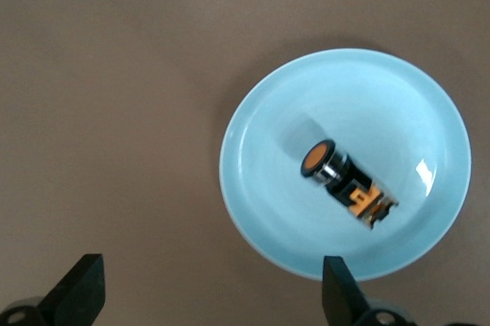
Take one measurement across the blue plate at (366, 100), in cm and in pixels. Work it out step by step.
Real span ≈ 18.8 cm
Edges: (220, 164), (470, 164)
Apparent span = 470 - 220 = 250 px
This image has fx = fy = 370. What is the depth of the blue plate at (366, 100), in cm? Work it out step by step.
Depth = focal length × real span / apparent span = 370 × 18.8 / 250 = 27.8 cm
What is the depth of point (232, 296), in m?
0.34
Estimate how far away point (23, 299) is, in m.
0.37
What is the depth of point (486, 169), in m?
0.29
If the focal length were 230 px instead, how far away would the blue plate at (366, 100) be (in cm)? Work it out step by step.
Depth = focal length × real span / apparent span = 230 × 18.8 / 250 = 17.3 cm
